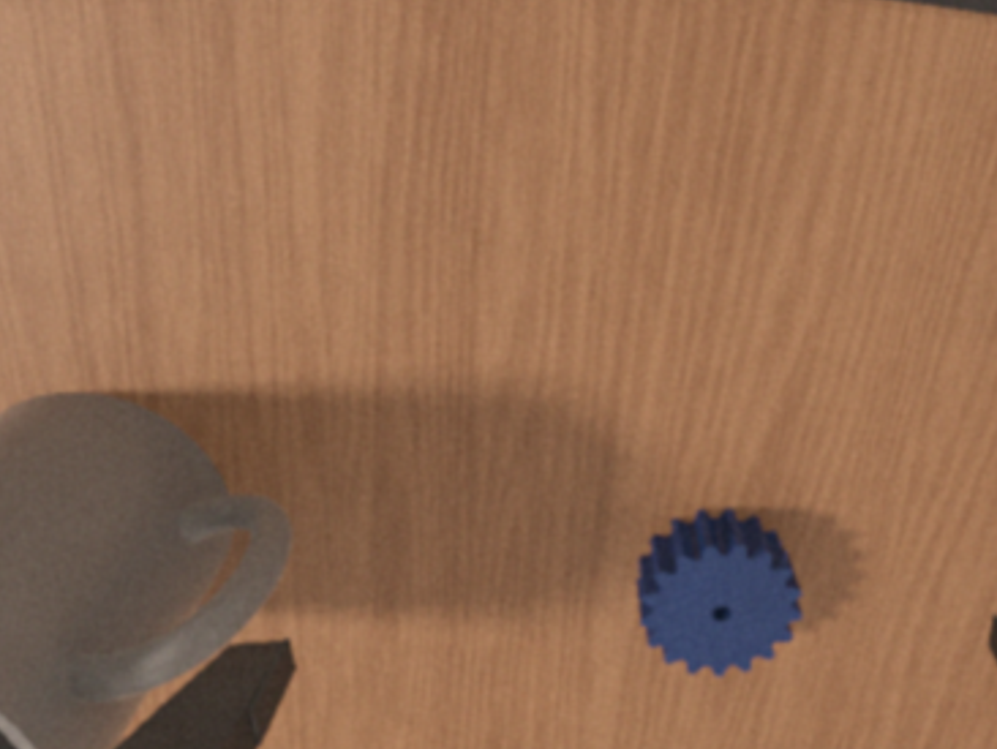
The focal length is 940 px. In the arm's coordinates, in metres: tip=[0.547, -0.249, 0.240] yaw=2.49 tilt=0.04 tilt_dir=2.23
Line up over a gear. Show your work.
Gear: at (717, 592)
Spot straight below the gripper: (610, 320)
Gap right in the picture ~ 0.028 m
Gap up in the picture ~ -0.081 m
Picture right, in the arm's axes = (cos(yaw), sin(yaw)) = (cos(2.49), sin(2.49)) = (-0.795, 0.606)
Picture up, in the arm's axes = (-sin(yaw), cos(yaw)) = (-0.606, -0.795)
Move = gap right * picture right + gap up * picture up = 0.028 * (-0.795, 0.606) + (-0.081) * (-0.606, -0.795) = (0.027, 0.081) m
Goal = tip + move = (0.547, -0.249) + (0.027, 0.081) = (0.574, -0.168) m
Length of the move = sqrt(0.027**2 + 0.081**2) = 0.085 m
Lined up to begin with (within 0.02 m)? 0.085 >= 0.02, so no
